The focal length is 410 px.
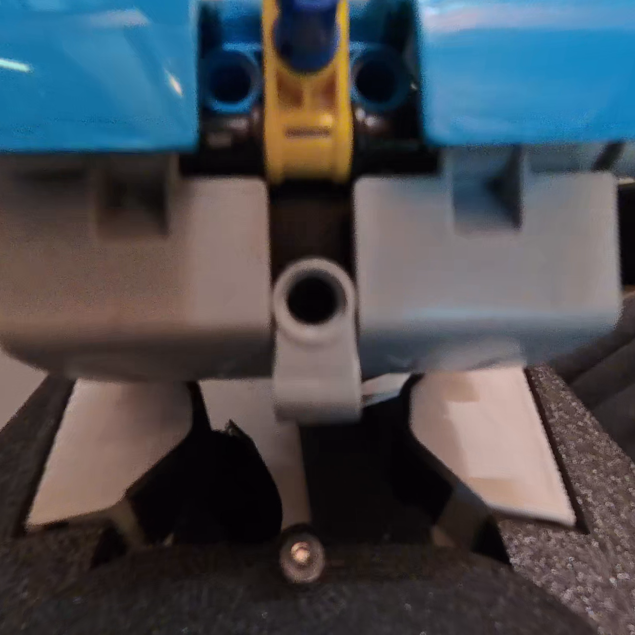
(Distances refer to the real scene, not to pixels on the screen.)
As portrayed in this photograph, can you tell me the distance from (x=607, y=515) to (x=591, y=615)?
0.015 meters

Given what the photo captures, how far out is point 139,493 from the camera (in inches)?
2.51

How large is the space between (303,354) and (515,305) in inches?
0.92

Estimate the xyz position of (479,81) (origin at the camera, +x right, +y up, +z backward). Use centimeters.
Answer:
(1.4, 2.0, -3.4)

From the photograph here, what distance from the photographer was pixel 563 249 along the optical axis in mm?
43

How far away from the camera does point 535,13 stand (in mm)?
33

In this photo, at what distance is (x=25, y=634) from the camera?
4.7 centimetres

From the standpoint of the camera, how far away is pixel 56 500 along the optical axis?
0.063 m

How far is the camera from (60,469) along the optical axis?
66mm

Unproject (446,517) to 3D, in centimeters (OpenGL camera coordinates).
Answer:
(2.1, -3.3, -7.2)

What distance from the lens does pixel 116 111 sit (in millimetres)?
33

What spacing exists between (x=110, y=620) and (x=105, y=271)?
3.9 centimetres

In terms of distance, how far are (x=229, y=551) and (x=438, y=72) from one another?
0.059 m

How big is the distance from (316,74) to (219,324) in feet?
0.088

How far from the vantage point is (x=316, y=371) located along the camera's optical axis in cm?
4.6

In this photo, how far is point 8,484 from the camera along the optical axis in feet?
0.211

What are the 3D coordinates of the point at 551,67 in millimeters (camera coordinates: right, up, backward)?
(20, 21, -34)
